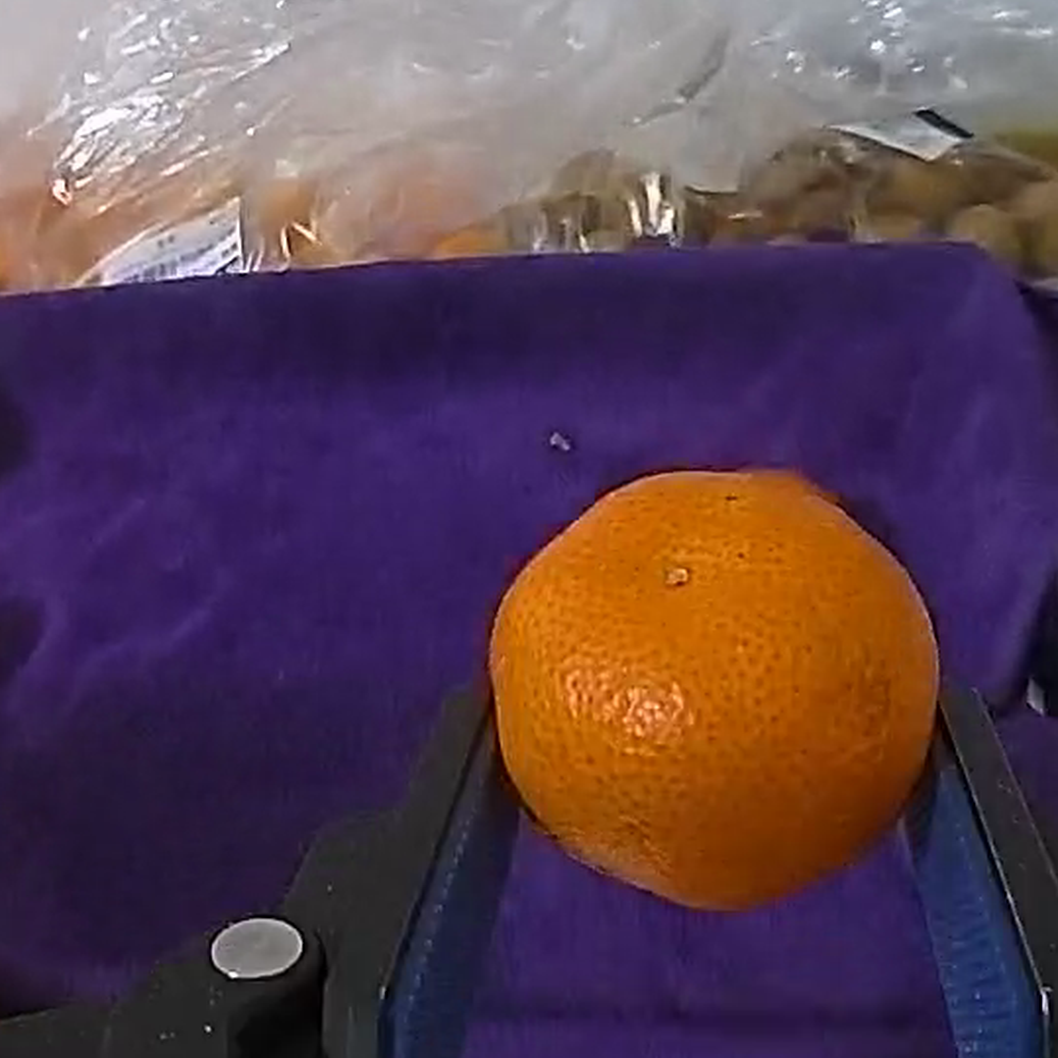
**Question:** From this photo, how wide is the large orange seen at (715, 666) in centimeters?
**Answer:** The large orange seen at (715, 666) is roughly 3.8 centimeters across.

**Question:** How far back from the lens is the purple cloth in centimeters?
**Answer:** In camera coordinates, the purple cloth has a depth of 29.5 centimeters.

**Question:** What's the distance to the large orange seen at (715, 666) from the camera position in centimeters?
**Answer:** Looking through the camera, the large orange seen at (715, 666) is about 9.6 centimeters away.

